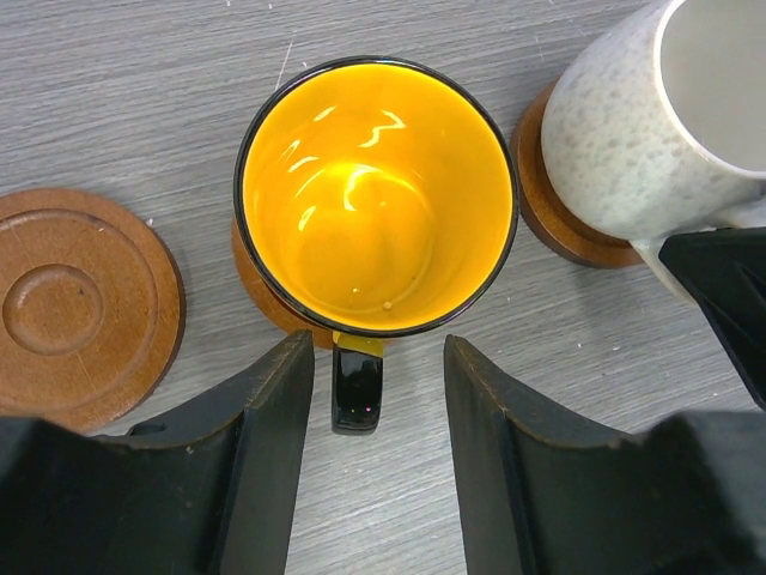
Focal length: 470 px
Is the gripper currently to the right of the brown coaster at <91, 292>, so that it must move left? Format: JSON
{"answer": true}
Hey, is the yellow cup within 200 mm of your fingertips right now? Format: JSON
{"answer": true}
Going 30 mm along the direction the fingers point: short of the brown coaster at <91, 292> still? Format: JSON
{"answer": true}
